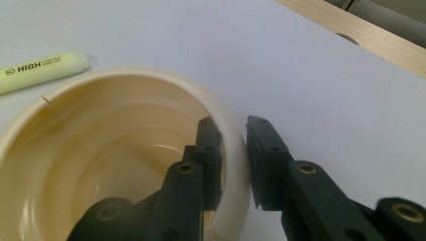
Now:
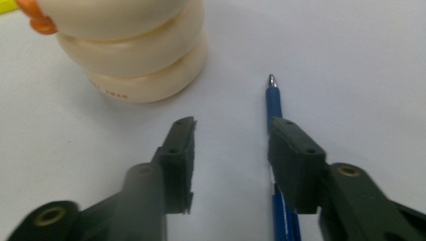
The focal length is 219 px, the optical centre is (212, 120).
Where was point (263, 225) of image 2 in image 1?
out of view
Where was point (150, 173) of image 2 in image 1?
on the gripper
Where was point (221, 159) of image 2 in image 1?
out of view
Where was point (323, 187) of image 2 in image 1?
on the gripper
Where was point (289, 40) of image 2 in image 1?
hidden
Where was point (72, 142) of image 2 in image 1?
out of view
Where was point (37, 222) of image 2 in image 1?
on the gripper
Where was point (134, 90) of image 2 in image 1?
out of view
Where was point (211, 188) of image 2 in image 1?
out of view
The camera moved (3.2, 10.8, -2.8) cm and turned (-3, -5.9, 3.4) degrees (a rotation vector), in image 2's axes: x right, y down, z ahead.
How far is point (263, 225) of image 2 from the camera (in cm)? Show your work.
Match in image 1: out of view, so can't triangulate
Estimated depth ≈ 13.6 cm
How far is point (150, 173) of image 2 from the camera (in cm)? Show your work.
Match in image 1: it moves with the camera, so can't triangulate
Estimated depth ≈ 6.8 cm
